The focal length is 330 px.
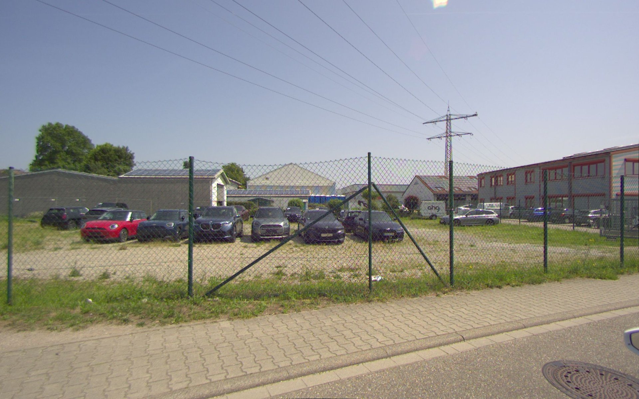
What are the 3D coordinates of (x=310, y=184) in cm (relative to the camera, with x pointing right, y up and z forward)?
(-279, 386, 7623)

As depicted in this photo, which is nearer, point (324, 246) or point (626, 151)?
point (324, 246)

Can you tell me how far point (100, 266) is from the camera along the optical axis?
28.8 feet

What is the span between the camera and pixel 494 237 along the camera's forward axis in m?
17.5

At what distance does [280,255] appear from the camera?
11.2 meters

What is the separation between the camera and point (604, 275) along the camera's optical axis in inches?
256

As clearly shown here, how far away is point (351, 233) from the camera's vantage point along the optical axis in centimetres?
1844

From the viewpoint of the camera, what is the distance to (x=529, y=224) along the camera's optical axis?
2375 cm

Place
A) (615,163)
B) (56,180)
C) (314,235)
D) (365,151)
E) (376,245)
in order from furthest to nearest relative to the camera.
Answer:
1. (56,180)
2. (615,163)
3. (314,235)
4. (376,245)
5. (365,151)

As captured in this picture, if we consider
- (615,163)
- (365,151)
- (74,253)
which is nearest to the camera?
(365,151)

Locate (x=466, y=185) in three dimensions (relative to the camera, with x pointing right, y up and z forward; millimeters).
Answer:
(34782, 3933, 78950)

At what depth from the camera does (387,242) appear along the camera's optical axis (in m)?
14.6

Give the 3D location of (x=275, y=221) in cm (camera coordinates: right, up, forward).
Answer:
(-217, -87, 1529)

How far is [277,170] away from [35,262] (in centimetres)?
6695

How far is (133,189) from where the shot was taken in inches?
1429

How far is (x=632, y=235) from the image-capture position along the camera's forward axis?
16.3m

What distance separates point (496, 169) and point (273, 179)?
150ft

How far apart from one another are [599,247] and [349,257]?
10576 millimetres

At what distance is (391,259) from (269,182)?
219ft

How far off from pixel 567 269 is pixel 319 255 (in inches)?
269

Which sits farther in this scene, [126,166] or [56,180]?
[126,166]

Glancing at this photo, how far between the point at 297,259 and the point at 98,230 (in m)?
9.91

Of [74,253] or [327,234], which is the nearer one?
[74,253]
